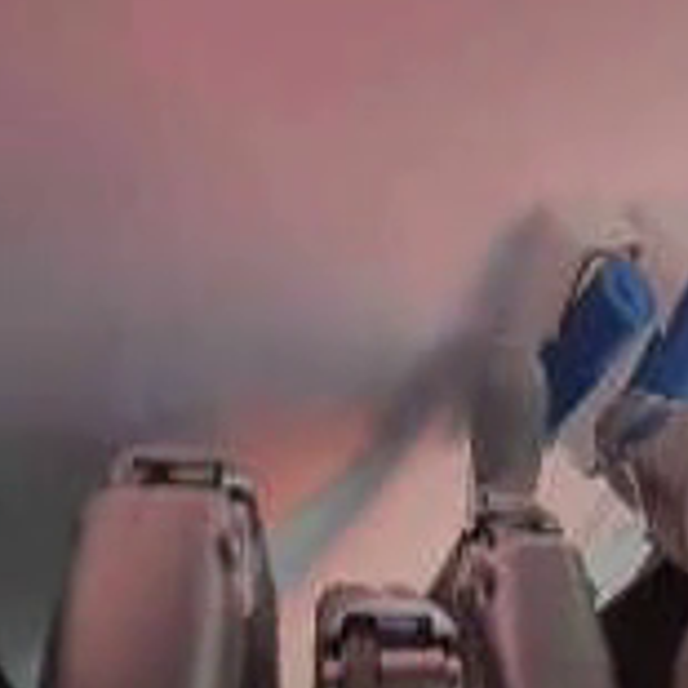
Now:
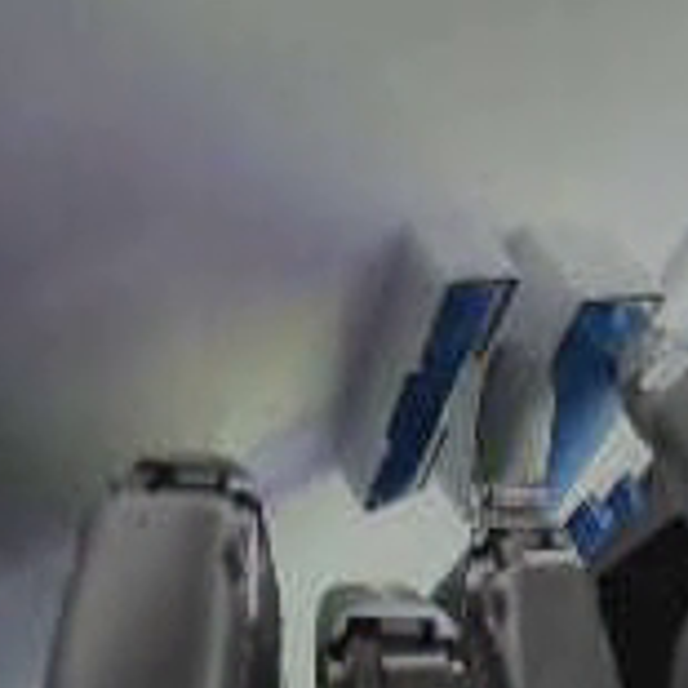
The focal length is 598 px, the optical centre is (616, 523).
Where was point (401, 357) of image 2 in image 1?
[537, 326]
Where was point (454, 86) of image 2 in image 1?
[580, 72]
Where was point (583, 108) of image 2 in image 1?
[686, 84]
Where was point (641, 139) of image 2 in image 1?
out of view
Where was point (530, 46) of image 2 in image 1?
[642, 31]
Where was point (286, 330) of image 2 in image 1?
[433, 303]
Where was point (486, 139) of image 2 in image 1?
[605, 118]
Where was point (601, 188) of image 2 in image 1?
out of view
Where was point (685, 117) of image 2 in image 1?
out of view
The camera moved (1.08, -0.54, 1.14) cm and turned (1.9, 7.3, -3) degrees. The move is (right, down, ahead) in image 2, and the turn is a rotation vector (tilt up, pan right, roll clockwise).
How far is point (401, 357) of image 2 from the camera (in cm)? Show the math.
Same point in image 1: (537, 326)
Lens distortion: too large to triangulate
Depth ≈ 10.9 cm
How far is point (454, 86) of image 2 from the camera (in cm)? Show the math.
Same point in image 1: (580, 72)
Lens distortion: too large to triangulate
Depth ≈ 8.5 cm
